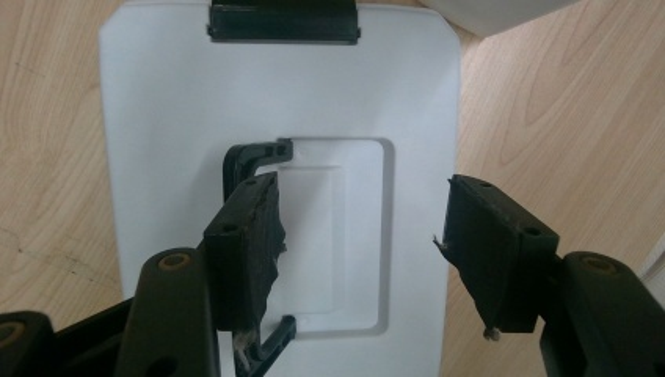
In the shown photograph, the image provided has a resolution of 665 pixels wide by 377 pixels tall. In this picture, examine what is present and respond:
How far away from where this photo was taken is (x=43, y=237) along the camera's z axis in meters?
0.195

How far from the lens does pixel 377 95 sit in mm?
170

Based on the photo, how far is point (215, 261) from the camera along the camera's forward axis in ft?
0.246

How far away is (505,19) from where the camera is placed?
159 mm

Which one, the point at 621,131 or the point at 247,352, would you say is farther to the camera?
the point at 621,131

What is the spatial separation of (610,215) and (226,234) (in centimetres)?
25.0

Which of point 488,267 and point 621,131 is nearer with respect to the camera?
point 488,267

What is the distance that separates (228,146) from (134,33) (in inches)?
2.58

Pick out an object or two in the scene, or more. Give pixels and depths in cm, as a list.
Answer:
- handle [253, 154]: 12.9 cm

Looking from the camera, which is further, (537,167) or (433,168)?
(537,167)

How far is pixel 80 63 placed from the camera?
18.0 cm

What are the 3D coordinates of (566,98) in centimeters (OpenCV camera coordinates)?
(14.1, -5.5, 20.3)

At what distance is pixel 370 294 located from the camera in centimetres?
19.4

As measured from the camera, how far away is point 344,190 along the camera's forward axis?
0.181 metres

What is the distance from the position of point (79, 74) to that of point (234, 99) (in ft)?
0.301

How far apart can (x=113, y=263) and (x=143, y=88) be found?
0.353ft

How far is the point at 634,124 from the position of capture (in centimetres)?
20.9

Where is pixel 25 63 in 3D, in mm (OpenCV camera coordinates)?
(-162, -66, 178)
